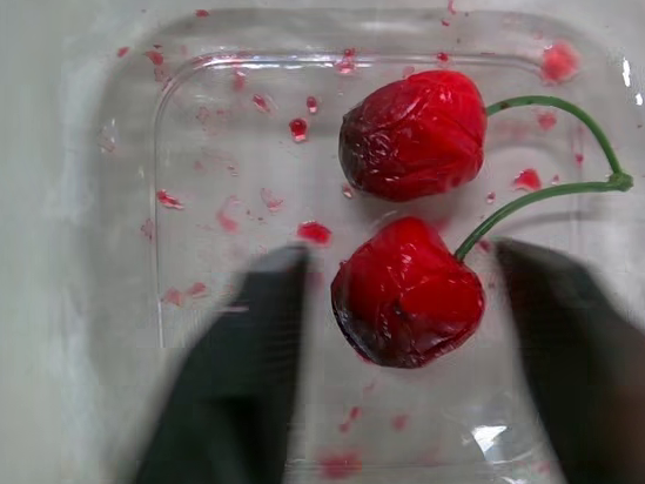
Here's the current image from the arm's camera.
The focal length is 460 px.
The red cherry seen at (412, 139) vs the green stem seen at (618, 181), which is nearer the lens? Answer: the red cherry
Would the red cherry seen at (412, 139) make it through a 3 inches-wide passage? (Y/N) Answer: Y
